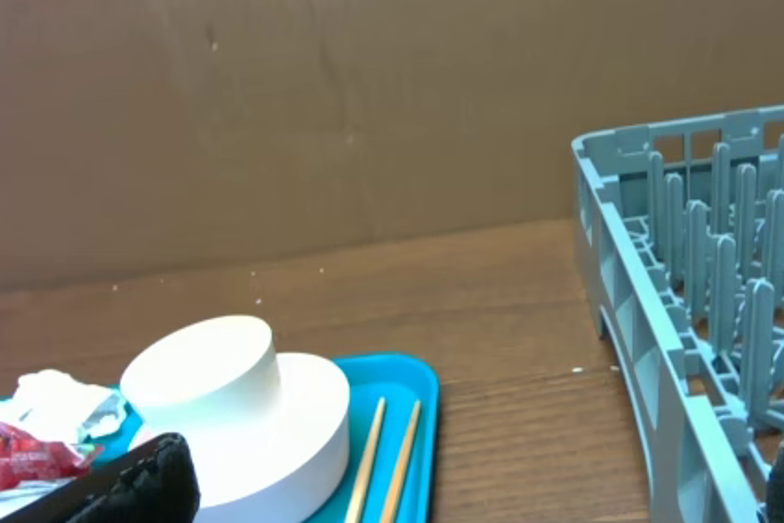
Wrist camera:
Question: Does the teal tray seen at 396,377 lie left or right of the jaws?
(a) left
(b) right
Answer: (a) left

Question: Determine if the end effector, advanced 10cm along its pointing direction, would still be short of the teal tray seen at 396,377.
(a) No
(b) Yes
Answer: (b) Yes

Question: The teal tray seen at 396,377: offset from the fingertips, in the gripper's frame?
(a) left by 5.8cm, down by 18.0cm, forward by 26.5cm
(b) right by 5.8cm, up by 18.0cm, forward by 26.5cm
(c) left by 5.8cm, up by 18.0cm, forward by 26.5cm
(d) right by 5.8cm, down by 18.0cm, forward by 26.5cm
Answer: (a) left by 5.8cm, down by 18.0cm, forward by 26.5cm

